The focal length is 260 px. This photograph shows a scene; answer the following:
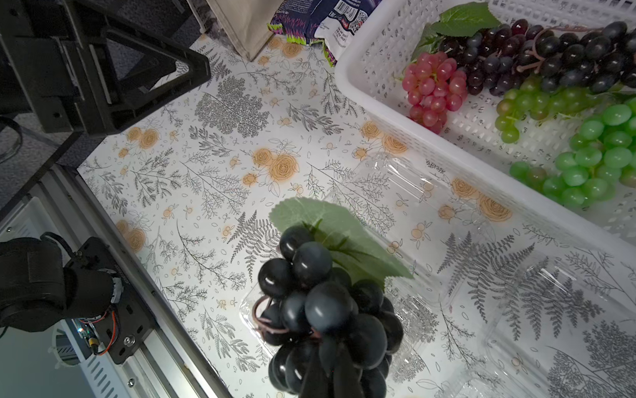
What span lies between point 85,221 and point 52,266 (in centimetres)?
18.7

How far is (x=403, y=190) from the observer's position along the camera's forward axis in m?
0.341

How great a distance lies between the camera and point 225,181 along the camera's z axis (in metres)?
0.417

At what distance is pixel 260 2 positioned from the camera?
1.559 ft

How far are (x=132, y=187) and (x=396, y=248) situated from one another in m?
0.454

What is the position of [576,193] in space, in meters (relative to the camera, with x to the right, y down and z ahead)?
(0.260, -0.005, 0.252)

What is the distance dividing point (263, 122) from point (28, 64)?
30.1 centimetres

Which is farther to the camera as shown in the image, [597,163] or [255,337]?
[255,337]

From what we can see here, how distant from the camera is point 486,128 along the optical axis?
1.102ft

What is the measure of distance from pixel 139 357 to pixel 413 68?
0.517m

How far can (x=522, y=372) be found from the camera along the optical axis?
0.246 m

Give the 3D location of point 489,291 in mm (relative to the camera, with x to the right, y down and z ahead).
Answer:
(191, 96, 277)

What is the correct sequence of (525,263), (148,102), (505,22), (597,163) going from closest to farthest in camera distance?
1. (148,102)
2. (597,163)
3. (525,263)
4. (505,22)

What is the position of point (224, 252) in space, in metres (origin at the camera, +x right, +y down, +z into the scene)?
(-0.134, 0.073, 0.375)

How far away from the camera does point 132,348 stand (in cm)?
35.3

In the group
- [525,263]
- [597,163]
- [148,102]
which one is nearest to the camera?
[148,102]

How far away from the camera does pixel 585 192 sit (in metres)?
0.249

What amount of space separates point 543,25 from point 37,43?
49.5cm

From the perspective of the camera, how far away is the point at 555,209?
0.193 m

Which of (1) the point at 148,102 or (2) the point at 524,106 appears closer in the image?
(1) the point at 148,102

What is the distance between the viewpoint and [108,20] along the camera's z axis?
0.155 metres

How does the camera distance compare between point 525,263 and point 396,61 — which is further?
point 396,61

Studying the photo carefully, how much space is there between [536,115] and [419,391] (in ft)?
1.085
